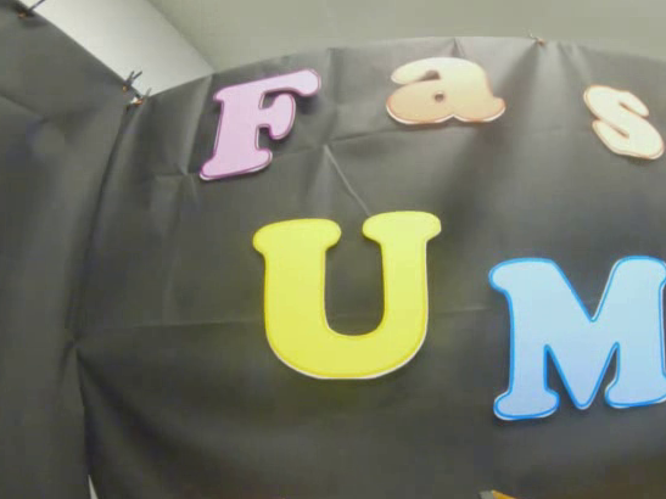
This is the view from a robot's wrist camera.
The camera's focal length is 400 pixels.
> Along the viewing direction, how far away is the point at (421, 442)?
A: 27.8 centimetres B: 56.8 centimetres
B
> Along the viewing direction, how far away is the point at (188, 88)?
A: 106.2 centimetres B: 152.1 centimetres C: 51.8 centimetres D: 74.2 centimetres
A
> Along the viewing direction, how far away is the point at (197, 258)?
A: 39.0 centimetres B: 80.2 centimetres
B
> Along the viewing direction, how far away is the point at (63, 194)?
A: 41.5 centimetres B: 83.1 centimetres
B
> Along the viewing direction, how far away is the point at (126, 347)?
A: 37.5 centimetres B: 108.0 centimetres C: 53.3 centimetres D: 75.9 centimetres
D
